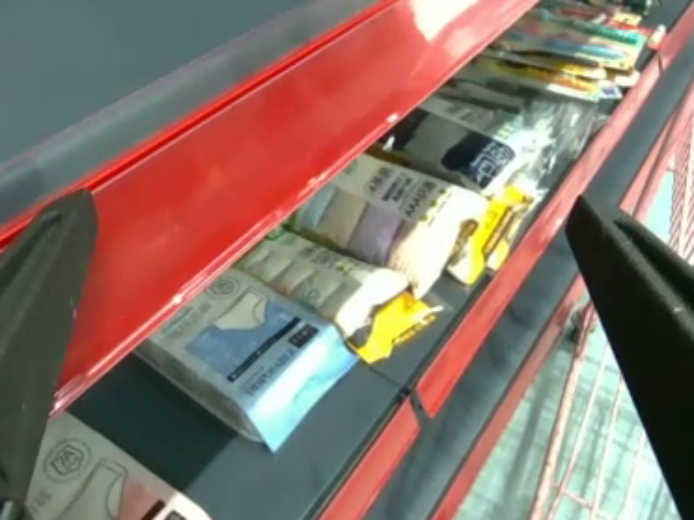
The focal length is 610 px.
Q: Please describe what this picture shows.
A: The picture shows a row of packaged goods, apparently clothing, on a dark shelf with red edges, viewed between two black gripper fingers, with part of a wire shopping cart at the right.
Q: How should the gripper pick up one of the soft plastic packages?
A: It should grasp the package gently across its sides and lift it clear of the neighbouring packages without tearing the plastic.
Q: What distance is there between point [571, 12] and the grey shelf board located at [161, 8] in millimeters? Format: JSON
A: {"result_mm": 1157}
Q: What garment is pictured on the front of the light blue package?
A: A pair of underpants
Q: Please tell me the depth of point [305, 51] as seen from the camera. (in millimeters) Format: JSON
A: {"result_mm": 188}
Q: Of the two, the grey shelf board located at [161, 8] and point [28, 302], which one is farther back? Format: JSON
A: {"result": "grey shelf board located at [161, 8]"}
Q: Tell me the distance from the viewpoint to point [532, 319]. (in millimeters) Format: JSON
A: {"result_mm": 1155}
